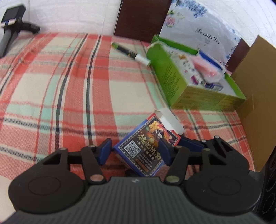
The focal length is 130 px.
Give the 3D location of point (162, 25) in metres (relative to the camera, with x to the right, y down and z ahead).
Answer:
(0.105, -0.324, 0.400)

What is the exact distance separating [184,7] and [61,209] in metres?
0.57

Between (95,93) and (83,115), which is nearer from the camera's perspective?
(83,115)

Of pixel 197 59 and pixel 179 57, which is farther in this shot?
pixel 197 59

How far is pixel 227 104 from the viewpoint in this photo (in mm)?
278

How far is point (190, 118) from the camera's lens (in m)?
0.24

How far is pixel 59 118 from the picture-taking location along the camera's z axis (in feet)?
0.55

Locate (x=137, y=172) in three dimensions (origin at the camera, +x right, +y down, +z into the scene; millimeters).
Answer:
(3, 70, 135)

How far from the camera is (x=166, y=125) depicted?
17.8 cm

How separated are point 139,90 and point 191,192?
0.715ft

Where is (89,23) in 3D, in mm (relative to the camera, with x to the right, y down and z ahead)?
(-165, -321, 369)

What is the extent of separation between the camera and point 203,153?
8.4 cm

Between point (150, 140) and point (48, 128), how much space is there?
0.14 metres

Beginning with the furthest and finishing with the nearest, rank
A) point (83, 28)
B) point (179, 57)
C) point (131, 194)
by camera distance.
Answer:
1. point (83, 28)
2. point (179, 57)
3. point (131, 194)

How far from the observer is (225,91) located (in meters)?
0.36

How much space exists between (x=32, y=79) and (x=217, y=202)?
0.982ft

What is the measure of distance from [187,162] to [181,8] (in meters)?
0.52

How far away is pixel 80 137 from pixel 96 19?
0.42m

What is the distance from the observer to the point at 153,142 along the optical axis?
0.16 metres

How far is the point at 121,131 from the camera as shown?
7.34 inches

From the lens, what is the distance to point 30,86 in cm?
17.9

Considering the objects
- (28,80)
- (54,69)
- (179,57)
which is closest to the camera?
(28,80)

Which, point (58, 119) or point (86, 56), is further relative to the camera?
point (86, 56)
